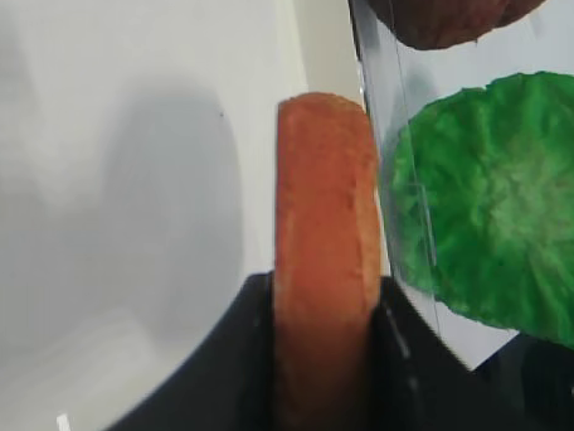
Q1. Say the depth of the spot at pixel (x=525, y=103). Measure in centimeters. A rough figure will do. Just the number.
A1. 25

